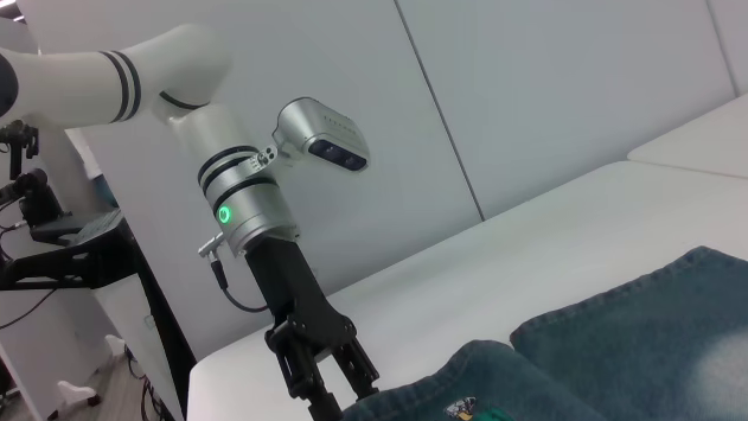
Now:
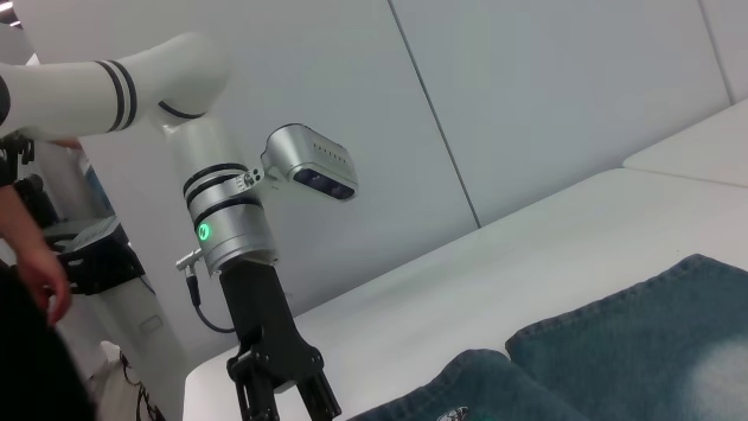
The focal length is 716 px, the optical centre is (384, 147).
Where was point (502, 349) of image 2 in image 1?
[506, 340]
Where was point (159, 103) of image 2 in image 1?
[160, 94]
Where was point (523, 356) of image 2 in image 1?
[528, 347]
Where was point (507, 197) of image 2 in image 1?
[511, 190]
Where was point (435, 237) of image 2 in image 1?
[439, 230]
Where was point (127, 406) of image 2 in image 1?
[131, 399]
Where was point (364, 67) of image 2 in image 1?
[368, 60]
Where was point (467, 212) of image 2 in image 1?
[471, 205]
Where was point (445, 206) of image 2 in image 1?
[448, 200]
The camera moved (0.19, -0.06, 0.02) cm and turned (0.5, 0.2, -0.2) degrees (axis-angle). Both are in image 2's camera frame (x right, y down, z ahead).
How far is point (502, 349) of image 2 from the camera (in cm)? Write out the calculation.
Match in image 1: (506, 340)
Lens distortion: small
With the camera's turn undone = (506, 340) rotated by (-0.5, -0.2, 0.2) degrees = (503, 347)
Disparity in y = 347 − 349 = -2 px, too small to triangulate
Estimated depth ≈ 59.9 cm
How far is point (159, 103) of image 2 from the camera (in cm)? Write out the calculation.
Match in image 1: (160, 94)
Lens distortion: small
With the camera's turn undone = (160, 94) rotated by (-0.5, -0.2, 0.2) degrees = (158, 99)
Disparity in y = 99 − 103 = -4 px, too small to triangulate
Estimated depth ≈ 64.3 cm
